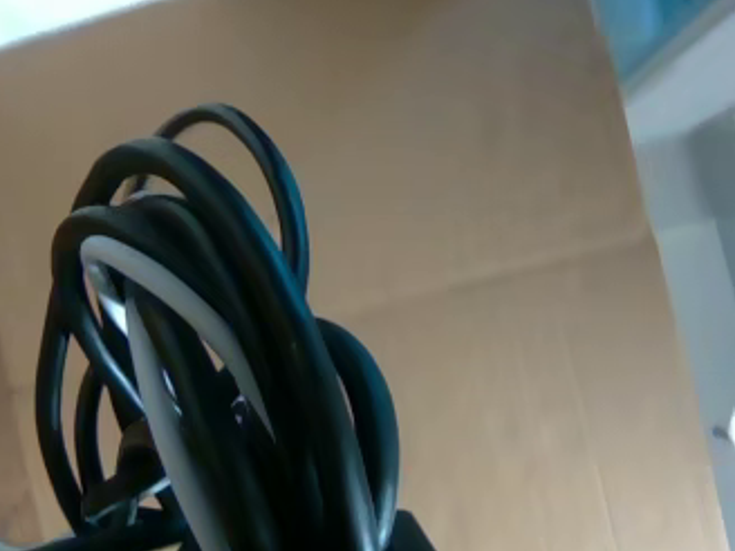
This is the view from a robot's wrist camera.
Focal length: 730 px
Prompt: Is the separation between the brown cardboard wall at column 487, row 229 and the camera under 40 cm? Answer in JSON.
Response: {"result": false}

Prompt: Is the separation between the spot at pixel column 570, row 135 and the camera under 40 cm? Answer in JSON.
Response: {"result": false}

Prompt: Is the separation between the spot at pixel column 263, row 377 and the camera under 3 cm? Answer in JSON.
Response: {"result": false}

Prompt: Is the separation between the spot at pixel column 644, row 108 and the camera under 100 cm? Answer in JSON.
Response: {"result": false}

